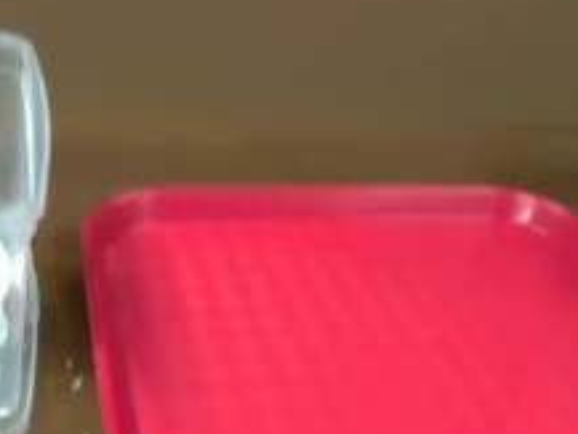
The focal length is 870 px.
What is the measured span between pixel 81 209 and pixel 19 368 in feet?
0.506

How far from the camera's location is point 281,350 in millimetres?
396

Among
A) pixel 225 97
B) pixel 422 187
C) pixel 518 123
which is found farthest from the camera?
pixel 518 123

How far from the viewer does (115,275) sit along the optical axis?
0.429 m

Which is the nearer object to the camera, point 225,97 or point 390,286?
point 390,286

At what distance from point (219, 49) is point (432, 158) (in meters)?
0.168

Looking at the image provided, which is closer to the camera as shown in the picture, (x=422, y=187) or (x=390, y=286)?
(x=390, y=286)

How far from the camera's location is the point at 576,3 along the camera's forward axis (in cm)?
64.9

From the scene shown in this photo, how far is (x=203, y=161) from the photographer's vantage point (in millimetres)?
560

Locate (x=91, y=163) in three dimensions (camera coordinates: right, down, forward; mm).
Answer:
(-124, -33, 540)

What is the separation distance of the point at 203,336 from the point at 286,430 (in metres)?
0.068

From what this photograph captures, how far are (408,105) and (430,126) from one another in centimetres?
2.5

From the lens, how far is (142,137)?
22.85 inches

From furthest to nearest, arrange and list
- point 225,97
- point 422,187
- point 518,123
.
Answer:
point 518,123 > point 225,97 > point 422,187

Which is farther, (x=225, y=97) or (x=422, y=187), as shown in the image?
(x=225, y=97)

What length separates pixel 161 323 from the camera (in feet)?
1.318

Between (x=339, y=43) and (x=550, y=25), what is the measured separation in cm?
16.3

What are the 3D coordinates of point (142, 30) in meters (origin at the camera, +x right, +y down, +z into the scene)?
(-0.099, -0.126, 0.584)

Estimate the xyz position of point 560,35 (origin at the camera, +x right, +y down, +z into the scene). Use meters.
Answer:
(0.205, -0.137, 0.659)

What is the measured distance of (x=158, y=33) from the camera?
58.7 centimetres

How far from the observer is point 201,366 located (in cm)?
37.9

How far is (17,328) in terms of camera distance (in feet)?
1.167

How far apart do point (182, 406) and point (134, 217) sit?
14.8cm
